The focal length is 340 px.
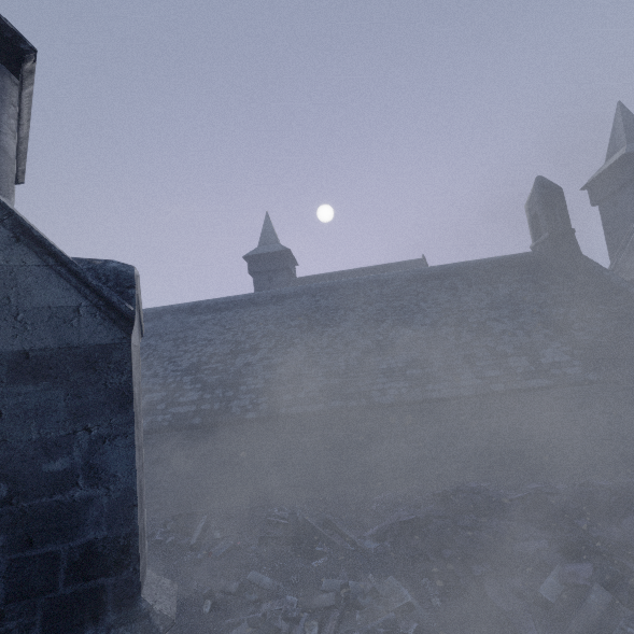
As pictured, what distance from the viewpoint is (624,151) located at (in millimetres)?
21535

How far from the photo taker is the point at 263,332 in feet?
54.3

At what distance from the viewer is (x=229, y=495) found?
39.4 feet

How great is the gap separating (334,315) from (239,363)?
194 inches

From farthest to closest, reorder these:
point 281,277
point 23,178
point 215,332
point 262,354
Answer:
point 281,277 → point 215,332 → point 262,354 → point 23,178

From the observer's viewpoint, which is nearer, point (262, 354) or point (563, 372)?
point (563, 372)

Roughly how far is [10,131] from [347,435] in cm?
1094

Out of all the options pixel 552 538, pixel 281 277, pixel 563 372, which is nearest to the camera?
pixel 552 538

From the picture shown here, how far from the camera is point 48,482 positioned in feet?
8.95

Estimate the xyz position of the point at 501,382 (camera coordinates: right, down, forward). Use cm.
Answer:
(624, 224, 1143)

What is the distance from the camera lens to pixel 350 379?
12818mm

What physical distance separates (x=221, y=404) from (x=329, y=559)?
7198 millimetres

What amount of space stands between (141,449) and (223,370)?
1158 cm

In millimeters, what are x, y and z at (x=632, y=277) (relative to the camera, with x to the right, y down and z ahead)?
(17493, -2185, 18619)

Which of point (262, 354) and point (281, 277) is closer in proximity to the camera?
point (262, 354)

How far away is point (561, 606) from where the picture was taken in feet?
16.0

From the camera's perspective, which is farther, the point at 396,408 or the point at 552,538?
the point at 396,408

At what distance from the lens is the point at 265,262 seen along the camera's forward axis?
31.6m

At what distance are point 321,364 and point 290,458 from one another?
146 inches

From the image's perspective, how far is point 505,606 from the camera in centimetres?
486

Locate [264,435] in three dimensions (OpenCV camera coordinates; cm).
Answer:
(-185, 420, 1215)

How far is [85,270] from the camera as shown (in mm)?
3208

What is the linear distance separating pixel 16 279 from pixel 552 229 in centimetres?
2091
